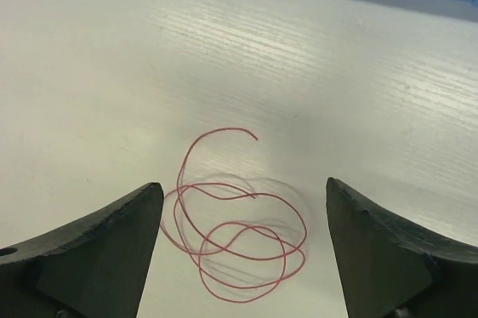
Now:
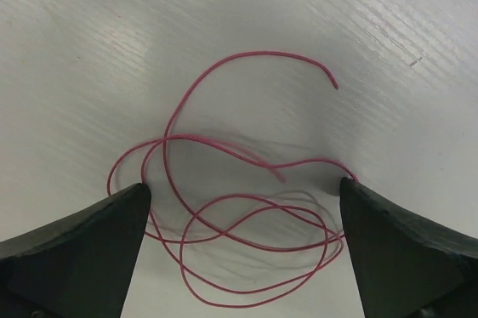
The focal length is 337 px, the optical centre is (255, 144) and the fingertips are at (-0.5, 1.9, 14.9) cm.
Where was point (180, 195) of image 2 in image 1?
[195, 226]
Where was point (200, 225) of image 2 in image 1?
[209, 245]
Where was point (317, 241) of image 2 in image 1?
[284, 251]
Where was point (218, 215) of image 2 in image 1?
[219, 237]
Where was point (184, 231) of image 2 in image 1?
[200, 248]
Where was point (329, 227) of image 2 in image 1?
[289, 242]
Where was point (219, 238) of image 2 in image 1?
[222, 252]
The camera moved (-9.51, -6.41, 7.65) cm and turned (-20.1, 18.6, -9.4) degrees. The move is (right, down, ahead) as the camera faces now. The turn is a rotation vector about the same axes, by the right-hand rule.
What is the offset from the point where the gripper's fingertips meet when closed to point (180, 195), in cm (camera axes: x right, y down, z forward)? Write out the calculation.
Same point in image 1: (195, 226)
Lens distortion: small
Without the rotation = (195, 226) rotated by (20.1, -18.6, 9.4) degrees = (68, 86)
Parallax in x = 68 - 180 = -112 px
Pixels from centre = 68 - 255 = -187 px
Depth = (focal length · move right - pixels from centre · move ahead) / parallax = (337 · (-9.51) - (-187) · 7.65) / (-112) = (-3204.87 - (-1430.55)) / (-112) = -1774.32 / (-112) = 15.8 cm
Right of the camera = (x - centre x) · depth / focal length = (180 - 255) · 15.8 / 337 = -3.5 cm
Down from the camera = (y - centre y) · depth / focal length = (195 - 144) · 15.8 / 337 = 2.4 cm
Offset = (right, down, depth) - fingertips = (-3.5, 2.4, 15.8) - (-0.5, 1.9, 14.9) = (-3.0, 0.5, 0.9) cm
Between the fingers? maybe
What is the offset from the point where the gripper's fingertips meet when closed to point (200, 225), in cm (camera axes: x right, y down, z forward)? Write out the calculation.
Same point in image 1: (209, 245)
Lens distortion: small
Without the rotation = (209, 245) rotated by (20.1, -18.6, 9.4) degrees = (84, 109)
Parallax in x = 84 - 200 = -116 px
Pixels from centre = 84 - 255 = -171 px
Depth = (focal length · move right - pixels from centre · move ahead) / parallax = (337 · (-9.51) - (-171) · 7.65) / (-116) = (-3204.87 - (-1308.15)) / (-116) = -1896.72 / (-116) = 16.4 cm
Right of the camera = (x - centre x) · depth / focal length = (200 - 255) · 16.4 / 337 = -2.7 cm
Down from the camera = (y - centre y) · depth / focal length = (225 - 144) · 16.4 / 337 = 3.9 cm
Offset = (right, down, depth) - fingertips = (-2.7, 3.9, 16.4) - (-0.5, 1.9, 14.9) = (-2.2, 2.0, 1.5) cm
Between the fingers? no
